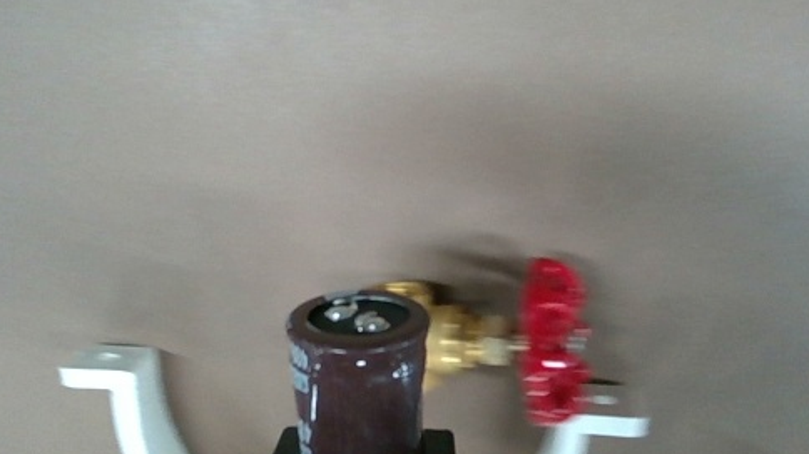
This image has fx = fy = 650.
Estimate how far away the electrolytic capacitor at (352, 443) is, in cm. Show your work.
True size ≈ 2.6 cm
Edge pixels: (300, 443), (420, 443)
Apparent size = 420 - 300 = 120 px
Depth = focal length * true size / apparent size = 650 * 2.6 / 120 = 14.1 cm
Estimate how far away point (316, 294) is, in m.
0.233
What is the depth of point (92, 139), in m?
0.228
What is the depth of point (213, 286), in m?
0.237
